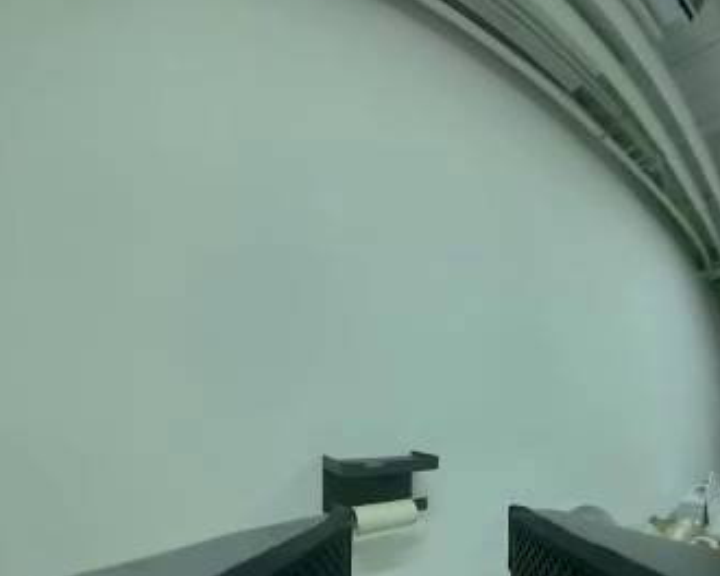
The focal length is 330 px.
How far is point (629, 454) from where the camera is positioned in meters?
0.846

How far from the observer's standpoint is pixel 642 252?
1.398m

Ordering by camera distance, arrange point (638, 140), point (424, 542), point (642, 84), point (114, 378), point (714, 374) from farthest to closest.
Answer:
point (714, 374), point (638, 140), point (642, 84), point (424, 542), point (114, 378)

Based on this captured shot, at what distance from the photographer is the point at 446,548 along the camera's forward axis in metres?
0.486

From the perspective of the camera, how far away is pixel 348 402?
0.514 meters

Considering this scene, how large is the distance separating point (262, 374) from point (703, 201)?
2.784 metres

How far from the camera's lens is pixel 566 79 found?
48.72 inches

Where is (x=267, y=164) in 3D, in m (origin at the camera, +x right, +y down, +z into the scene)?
(-0.169, -0.224, 0.598)

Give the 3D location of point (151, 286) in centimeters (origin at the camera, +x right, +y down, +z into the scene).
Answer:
(-30.2, -1.0, 45.6)

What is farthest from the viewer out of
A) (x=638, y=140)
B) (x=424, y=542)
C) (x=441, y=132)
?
(x=638, y=140)

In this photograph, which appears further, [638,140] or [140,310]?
[638,140]

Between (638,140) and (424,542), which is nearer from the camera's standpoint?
(424,542)

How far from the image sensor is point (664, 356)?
1.226m

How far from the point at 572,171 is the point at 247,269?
4.388ft

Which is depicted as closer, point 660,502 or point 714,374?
point 660,502

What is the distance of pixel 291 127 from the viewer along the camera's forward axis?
2.122 ft

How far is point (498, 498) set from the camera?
0.569 m

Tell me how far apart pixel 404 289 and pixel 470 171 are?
44.0 cm

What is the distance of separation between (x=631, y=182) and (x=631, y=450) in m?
1.692

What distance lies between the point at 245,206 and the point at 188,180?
0.339 feet

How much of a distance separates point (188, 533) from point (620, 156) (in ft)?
7.083

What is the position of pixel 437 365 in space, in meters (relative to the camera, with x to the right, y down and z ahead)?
(0.148, 0.148, 0.609)

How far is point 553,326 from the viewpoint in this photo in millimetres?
819
